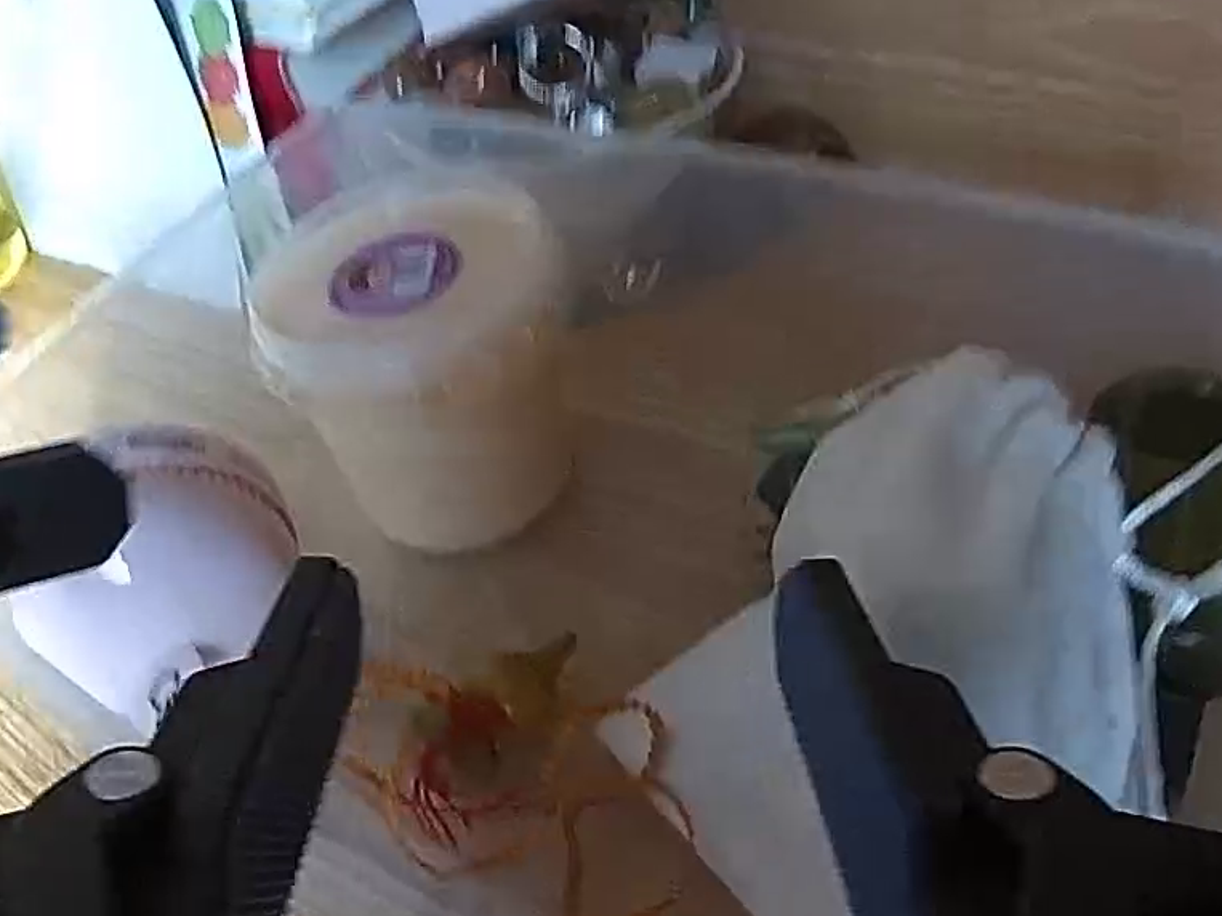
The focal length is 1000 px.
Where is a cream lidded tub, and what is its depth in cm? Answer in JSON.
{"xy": [434, 369], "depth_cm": 18.7}
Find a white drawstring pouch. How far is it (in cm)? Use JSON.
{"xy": [963, 545], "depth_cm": 12.1}
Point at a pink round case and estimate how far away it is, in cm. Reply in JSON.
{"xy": [162, 577], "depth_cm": 16.9}
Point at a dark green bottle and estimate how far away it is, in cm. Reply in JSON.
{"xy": [1192, 526], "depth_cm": 13.4}
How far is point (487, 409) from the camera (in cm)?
19.8
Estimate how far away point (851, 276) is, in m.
0.212
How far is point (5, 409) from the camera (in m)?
0.302
